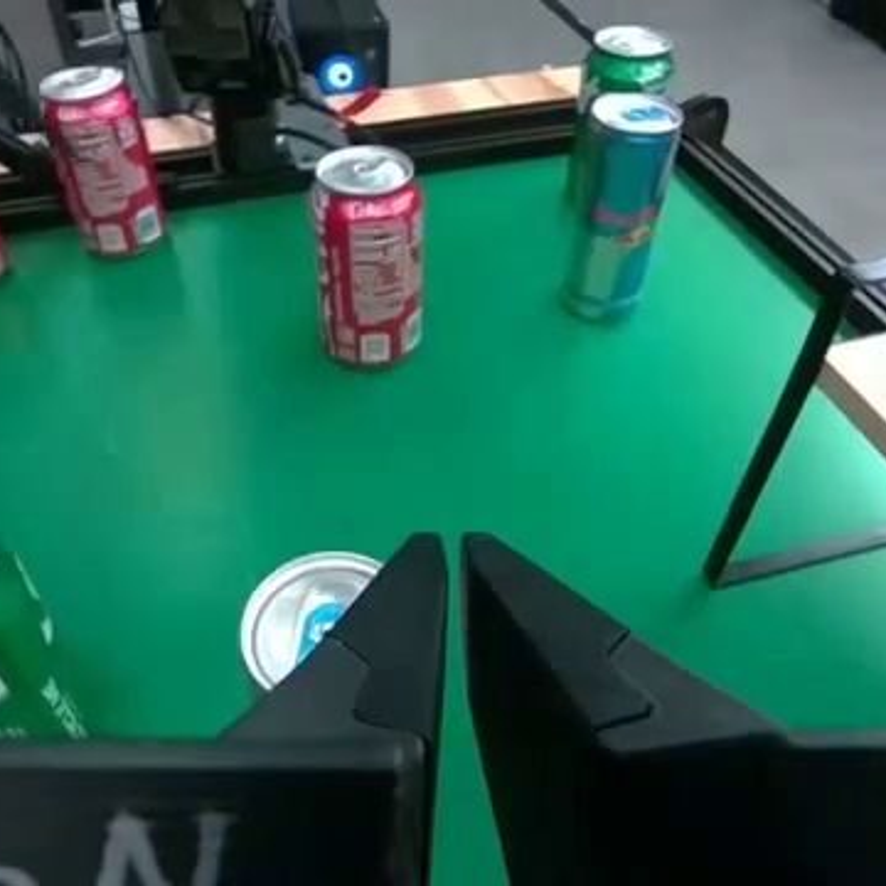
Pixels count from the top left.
Which direction should the red Coca-Cola can near (363, 198) be pushed, away from the camera or toward the camera, so it ends up the same distance from the lens as the silver-topped can near (299, 604)?
=> toward the camera
If you cropped rows off the top of the photo one at a time, which of the red Coca-Cola can near (363, 198) or the silver-topped can near (299, 604) would disappear first?
=> the red Coca-Cola can
